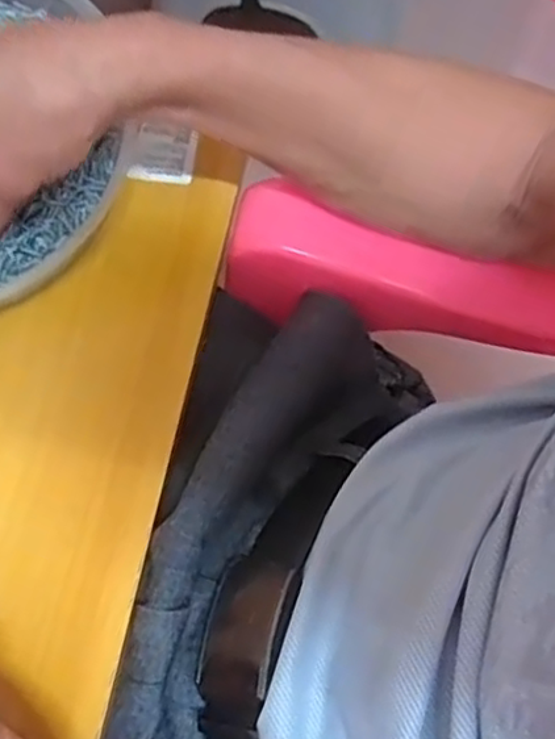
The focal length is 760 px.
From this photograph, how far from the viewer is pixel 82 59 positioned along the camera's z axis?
33.2 centimetres

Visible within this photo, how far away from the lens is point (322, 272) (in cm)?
43.8

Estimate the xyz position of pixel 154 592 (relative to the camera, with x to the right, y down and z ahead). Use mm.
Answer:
(-59, 107, 348)

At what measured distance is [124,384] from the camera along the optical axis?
1.331 ft

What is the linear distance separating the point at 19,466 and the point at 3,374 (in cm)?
5.1

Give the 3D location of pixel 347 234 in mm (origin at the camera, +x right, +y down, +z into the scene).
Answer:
(38, -72, 436)

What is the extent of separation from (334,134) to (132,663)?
272mm

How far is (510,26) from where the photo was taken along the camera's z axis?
124.8 cm

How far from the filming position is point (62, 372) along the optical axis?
0.397 meters

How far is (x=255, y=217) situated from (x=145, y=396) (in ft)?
0.390

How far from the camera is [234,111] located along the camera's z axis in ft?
1.209

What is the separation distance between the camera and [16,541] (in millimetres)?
362

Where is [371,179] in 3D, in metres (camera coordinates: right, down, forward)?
(0.047, -0.094, 0.401)

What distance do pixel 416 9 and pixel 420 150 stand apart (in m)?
0.956

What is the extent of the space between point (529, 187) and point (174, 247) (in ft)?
0.609

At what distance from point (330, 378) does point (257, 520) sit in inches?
3.53

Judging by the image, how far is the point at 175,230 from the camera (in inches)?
16.94

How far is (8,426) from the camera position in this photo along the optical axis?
0.385 meters
